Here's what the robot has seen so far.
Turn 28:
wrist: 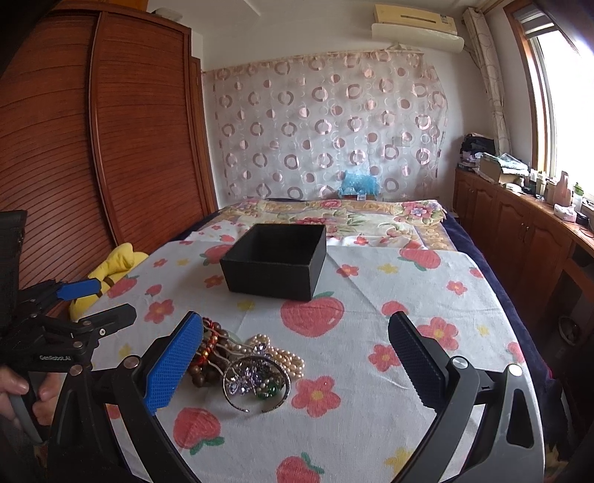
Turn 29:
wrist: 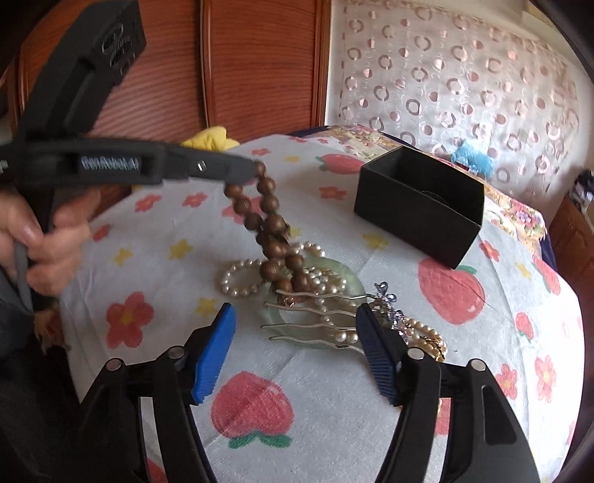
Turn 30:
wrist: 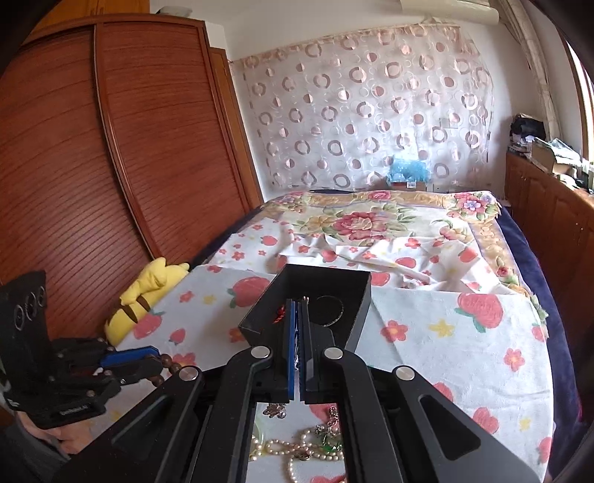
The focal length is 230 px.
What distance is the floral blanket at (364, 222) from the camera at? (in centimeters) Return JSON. {"result_cm": 109.9}
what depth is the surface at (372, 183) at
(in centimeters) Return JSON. {"result_cm": 196.2}
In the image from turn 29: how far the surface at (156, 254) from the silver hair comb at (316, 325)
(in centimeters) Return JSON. {"result_cm": 16.8}
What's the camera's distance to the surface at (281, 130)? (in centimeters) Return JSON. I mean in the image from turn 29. {"result_cm": 110.3}
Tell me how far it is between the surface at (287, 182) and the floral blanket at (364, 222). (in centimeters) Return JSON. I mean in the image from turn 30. {"result_cm": 138.0}
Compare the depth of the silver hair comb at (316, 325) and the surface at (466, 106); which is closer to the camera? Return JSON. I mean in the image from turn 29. {"result": "silver hair comb at (316, 325)"}
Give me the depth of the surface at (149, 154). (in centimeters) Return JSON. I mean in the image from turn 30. {"result_cm": 78.0}
